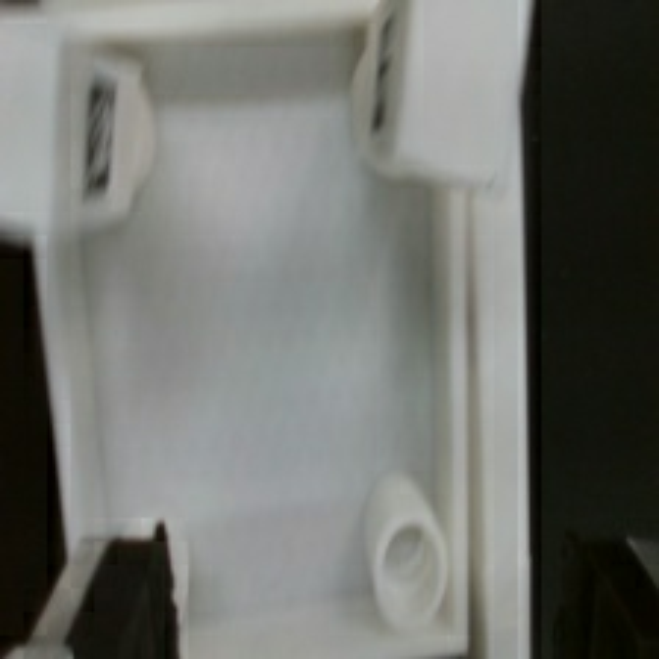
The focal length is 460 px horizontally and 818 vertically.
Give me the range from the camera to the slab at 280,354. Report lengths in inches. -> 8.4in
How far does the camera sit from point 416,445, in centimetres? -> 22.4cm
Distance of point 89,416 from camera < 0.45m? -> Yes
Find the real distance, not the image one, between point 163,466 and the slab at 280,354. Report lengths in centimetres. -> 6.1cm
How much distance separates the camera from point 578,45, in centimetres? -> 21.1cm
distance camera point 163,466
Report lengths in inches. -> 8.4in
